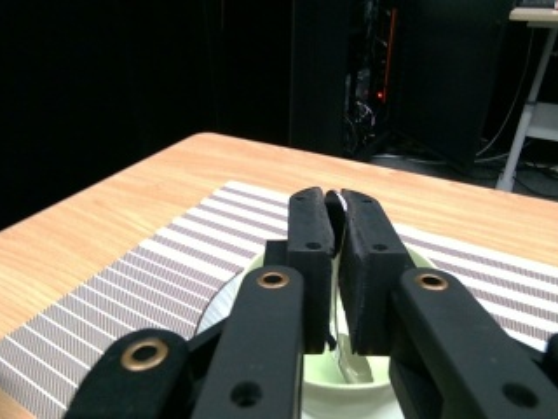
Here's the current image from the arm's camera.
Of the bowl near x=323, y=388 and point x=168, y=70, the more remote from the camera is point x=168, y=70.
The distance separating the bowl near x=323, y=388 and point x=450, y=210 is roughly thirty centimetres.
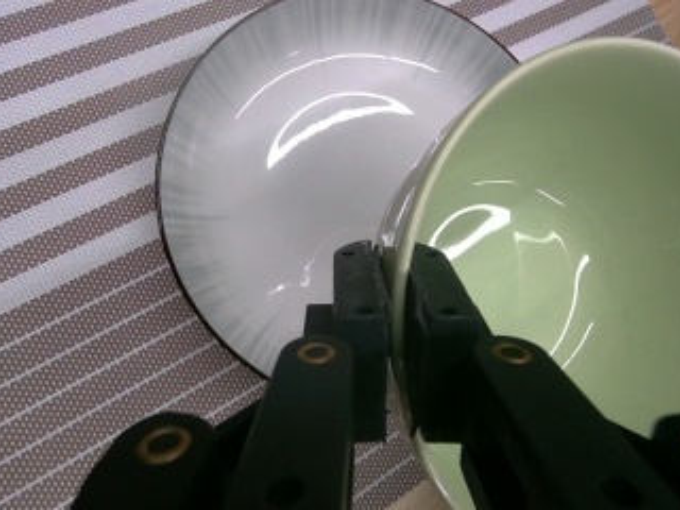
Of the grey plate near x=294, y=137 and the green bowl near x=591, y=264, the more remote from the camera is the grey plate.
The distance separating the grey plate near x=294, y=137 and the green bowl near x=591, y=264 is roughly fourteen centimetres.
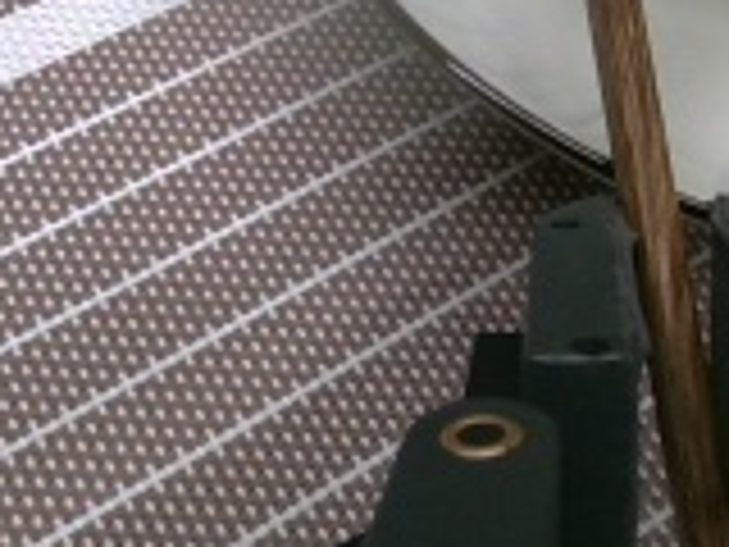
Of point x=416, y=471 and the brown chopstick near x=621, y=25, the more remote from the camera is the brown chopstick near x=621, y=25.
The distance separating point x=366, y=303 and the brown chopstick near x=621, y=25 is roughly six centimetres.
